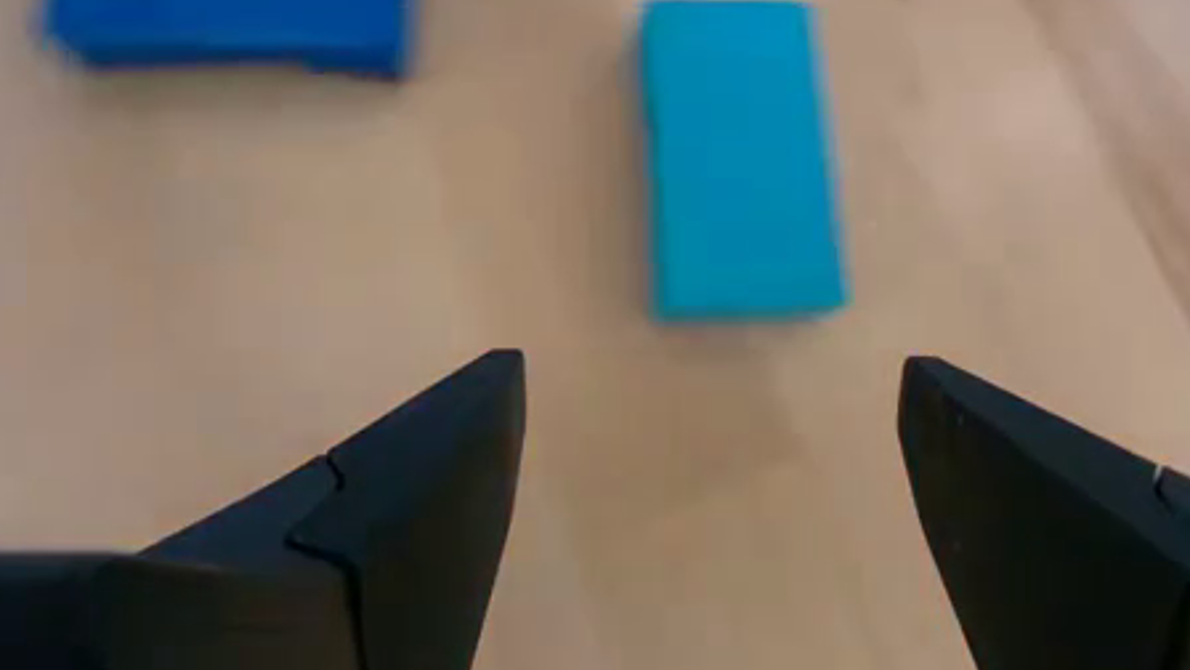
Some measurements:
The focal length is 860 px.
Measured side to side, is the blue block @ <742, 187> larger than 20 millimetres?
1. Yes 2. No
1.
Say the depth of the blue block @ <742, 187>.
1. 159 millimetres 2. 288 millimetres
1.
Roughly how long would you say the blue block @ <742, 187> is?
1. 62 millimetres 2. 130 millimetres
1.
